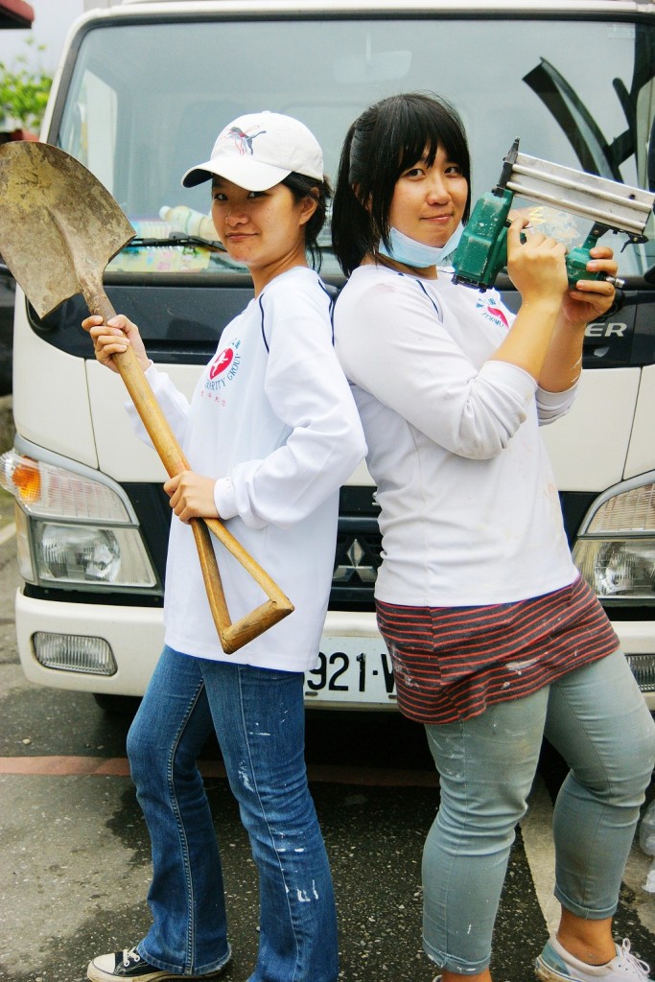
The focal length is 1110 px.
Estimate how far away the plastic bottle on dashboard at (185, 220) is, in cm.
297.3
